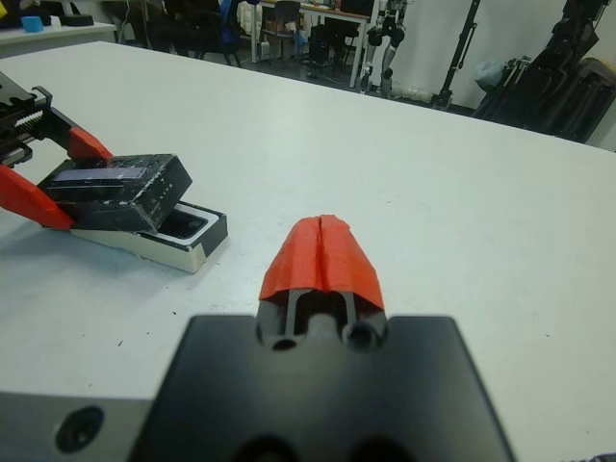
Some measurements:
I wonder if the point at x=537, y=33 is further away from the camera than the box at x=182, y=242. Yep
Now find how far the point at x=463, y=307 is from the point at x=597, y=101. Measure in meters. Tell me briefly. Estimated: 2.75 m.
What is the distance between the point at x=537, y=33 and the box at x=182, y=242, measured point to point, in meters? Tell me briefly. I get 3.38 m.
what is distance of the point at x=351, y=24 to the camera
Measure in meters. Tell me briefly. The camera is 2.95 m from the point at x=351, y=24.
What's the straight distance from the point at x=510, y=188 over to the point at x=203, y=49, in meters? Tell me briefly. Best guess: 3.09 m.
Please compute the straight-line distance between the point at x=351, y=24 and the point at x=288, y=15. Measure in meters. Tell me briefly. I get 0.66 m.
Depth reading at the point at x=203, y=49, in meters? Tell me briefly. Around 2.58 m.
